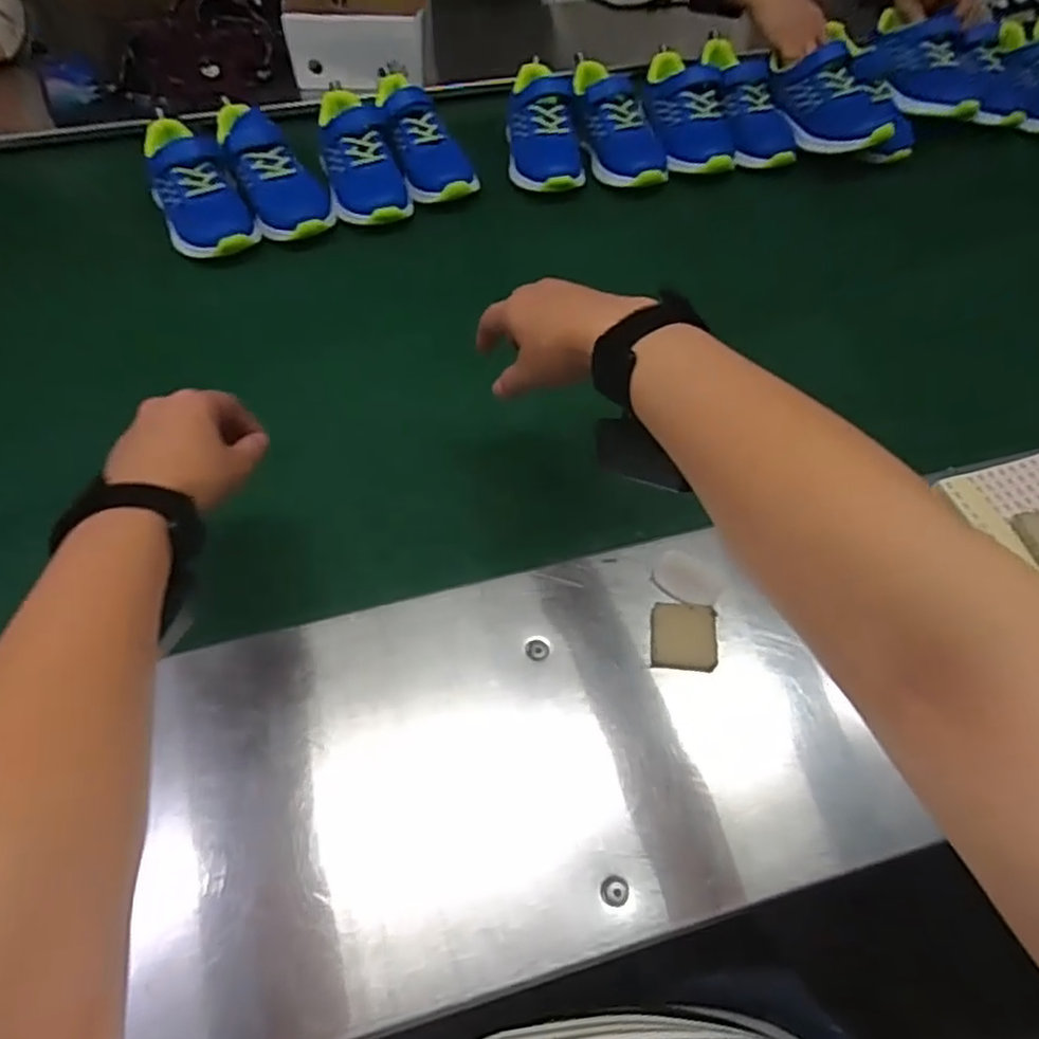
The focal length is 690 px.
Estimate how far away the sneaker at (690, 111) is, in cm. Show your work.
Opposite edges: (671, 49), (700, 175)
Real span parallel to the image plane ~ 16.4 cm
Apparent span = sqrt((700 - 671)**2 + (175 - 49)**2) = 129 px
Depth = focal length * real span / apparent span = 690 * 16.4 / 129 = 87.7 cm
